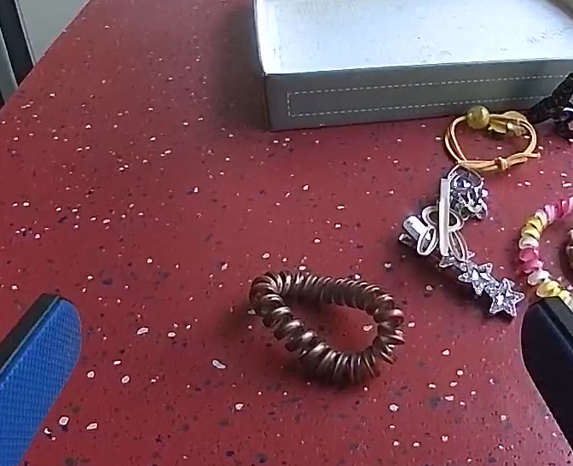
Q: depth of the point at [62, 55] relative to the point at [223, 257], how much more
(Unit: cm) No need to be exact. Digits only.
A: 17
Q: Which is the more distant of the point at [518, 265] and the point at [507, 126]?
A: point at [507, 126]
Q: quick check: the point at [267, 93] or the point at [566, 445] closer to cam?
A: point at [566, 445]
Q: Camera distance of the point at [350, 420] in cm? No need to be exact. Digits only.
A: 18
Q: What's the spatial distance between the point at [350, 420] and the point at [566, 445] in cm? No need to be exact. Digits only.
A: 8
